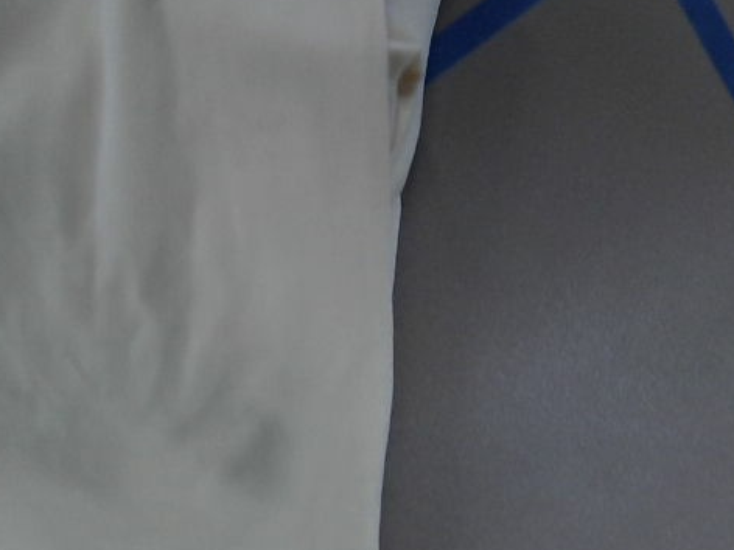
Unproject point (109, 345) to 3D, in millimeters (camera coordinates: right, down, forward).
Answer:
(-75, 21, 207)

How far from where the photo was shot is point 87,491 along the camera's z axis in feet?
0.688

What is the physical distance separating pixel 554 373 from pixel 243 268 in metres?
0.107

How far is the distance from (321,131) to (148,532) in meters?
0.132

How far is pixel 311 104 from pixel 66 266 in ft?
0.282

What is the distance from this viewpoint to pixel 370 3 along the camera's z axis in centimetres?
21.2

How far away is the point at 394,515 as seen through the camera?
0.233 meters

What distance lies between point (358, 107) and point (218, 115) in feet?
0.136

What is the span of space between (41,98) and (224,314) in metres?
0.080

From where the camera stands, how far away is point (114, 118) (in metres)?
0.204

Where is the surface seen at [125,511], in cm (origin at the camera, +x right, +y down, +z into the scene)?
(-7.3, 7.1, 21.2)

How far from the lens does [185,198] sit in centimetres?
20.8

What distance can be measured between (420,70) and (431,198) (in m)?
0.038

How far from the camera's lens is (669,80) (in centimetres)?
23.2

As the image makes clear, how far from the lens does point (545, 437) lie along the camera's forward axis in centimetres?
24.0

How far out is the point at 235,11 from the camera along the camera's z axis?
0.204 m

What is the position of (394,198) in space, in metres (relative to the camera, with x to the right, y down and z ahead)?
(0.008, -0.024, 0.222)

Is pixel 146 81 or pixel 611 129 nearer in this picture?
pixel 146 81

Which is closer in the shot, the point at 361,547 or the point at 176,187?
the point at 176,187

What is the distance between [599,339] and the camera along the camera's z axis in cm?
23.9
